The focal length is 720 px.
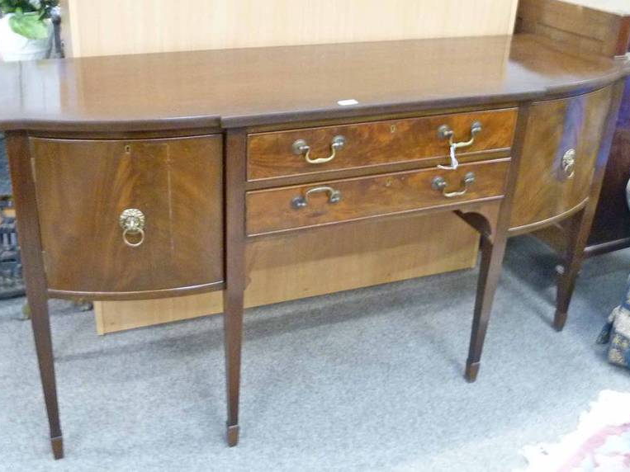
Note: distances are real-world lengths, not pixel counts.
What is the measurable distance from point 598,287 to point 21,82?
69.8 inches

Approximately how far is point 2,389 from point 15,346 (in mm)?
163

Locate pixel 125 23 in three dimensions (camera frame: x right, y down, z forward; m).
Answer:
(-0.41, -0.47, 1.59)

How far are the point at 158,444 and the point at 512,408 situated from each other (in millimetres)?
849

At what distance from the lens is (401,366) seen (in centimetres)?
189

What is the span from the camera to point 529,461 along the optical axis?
5.30ft

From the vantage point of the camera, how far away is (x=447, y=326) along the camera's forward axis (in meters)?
2.06

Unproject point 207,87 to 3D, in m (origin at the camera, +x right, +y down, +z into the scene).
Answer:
(-0.21, -0.29, 1.40)

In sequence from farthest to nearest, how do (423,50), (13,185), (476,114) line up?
(423,50) > (476,114) > (13,185)

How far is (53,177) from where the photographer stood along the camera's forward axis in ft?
4.07

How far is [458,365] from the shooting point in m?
1.90

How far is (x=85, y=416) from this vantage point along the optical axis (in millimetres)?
1655

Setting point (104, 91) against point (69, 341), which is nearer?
point (104, 91)

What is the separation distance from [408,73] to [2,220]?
1151 mm

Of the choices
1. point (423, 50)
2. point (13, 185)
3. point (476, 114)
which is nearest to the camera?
point (13, 185)

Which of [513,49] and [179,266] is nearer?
[179,266]

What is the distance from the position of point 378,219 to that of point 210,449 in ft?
2.06

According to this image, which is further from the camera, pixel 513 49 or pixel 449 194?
pixel 513 49

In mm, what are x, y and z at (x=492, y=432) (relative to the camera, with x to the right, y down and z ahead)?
(416, 462, 1699)

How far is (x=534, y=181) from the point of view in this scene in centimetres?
165

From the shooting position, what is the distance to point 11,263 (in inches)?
78.1

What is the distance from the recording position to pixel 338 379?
1.82m

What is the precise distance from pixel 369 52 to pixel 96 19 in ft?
2.06
